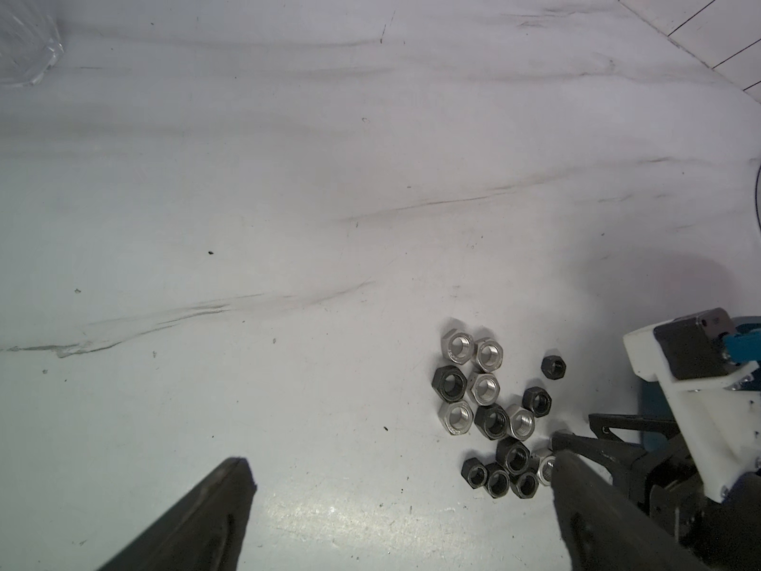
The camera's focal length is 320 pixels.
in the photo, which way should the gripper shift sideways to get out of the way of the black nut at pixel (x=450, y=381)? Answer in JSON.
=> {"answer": "left"}
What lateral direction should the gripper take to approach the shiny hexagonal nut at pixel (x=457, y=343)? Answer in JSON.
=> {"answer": "right"}
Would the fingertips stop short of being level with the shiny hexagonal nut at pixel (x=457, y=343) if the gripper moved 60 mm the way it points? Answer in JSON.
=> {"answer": true}
